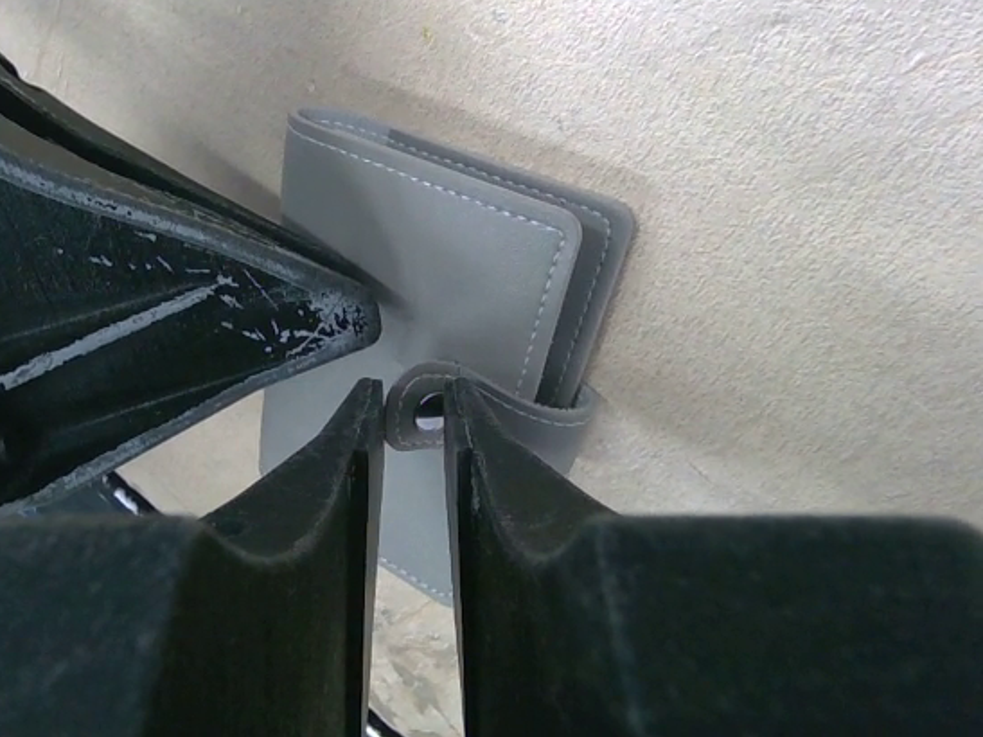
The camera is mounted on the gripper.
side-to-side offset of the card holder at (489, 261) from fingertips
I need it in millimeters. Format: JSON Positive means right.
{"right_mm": 15}

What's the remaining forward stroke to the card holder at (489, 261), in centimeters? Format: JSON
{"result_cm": 1.4}

